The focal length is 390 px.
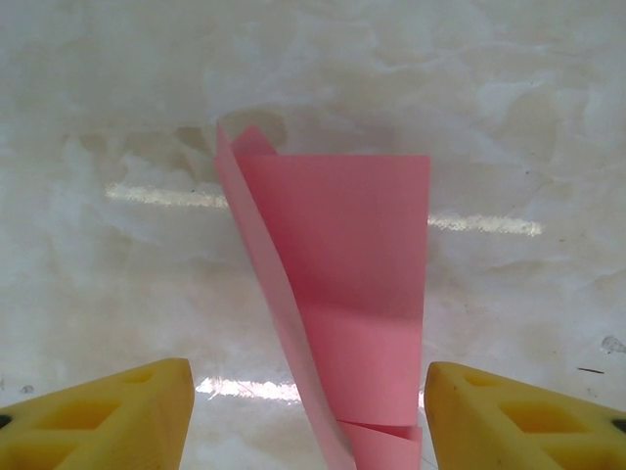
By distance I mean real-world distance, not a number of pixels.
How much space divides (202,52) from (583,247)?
156 mm

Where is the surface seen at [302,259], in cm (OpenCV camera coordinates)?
(-0.1, 0.7, 13.1)

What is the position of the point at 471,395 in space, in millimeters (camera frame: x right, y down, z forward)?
(31, 30, 72)

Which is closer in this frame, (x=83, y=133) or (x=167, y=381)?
(x=167, y=381)

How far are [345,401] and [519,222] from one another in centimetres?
9.1

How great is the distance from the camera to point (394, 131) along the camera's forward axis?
13.8 centimetres

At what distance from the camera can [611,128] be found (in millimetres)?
136

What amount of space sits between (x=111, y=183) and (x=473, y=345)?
0.493ft

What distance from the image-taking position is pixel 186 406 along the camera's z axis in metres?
0.090

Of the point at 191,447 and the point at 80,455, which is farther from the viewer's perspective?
the point at 191,447

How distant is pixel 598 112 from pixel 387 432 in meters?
0.136

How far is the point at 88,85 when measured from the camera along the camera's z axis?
0.456 ft

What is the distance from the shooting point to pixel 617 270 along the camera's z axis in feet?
0.466

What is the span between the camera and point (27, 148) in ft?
0.468

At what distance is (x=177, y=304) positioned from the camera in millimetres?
148

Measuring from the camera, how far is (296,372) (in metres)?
0.147

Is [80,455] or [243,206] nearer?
[80,455]

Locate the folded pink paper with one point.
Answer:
(342, 255)
